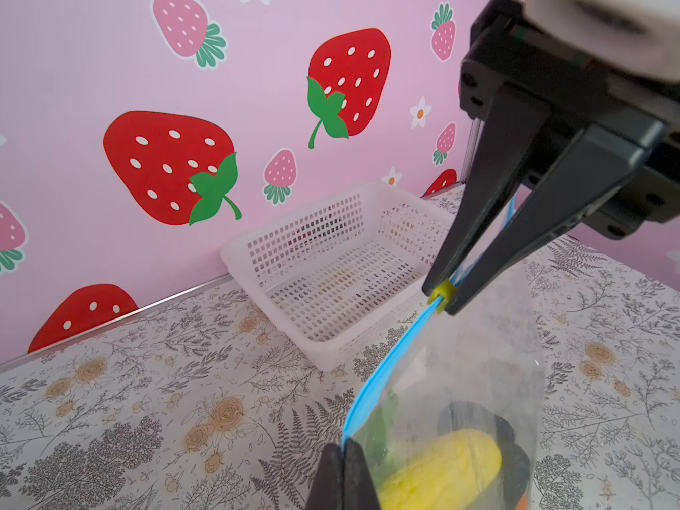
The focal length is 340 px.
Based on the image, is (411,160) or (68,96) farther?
(411,160)

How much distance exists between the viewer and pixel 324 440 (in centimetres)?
40.7

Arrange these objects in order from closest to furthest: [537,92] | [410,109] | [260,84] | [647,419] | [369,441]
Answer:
1. [369,441]
2. [537,92]
3. [647,419]
4. [260,84]
5. [410,109]

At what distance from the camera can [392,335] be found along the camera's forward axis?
528 millimetres

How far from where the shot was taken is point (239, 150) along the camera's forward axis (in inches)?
22.82

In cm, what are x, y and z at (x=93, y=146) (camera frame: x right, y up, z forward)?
(-33.2, 13.6, 46.6)

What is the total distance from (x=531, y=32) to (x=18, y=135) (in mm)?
548

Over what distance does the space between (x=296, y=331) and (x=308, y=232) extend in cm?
27.1

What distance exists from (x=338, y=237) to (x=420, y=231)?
0.162 metres

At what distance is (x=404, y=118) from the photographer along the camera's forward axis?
74.9 cm

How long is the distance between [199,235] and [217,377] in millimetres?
245

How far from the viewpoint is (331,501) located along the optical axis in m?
0.070

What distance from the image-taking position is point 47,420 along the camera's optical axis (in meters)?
0.433

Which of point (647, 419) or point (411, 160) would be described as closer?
point (647, 419)

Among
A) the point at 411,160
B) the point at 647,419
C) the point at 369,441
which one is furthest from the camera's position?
the point at 411,160

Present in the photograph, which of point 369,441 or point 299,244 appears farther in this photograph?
point 299,244

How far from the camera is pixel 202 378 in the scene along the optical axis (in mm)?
475

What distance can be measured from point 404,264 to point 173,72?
469mm

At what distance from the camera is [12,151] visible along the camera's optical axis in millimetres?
423

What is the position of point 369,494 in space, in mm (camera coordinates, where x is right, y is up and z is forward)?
(6, -49, 72)

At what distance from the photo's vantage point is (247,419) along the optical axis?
1.408 feet

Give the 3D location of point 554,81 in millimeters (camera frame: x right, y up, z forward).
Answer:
(78, 59, 124)

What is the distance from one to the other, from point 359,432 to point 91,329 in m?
0.637
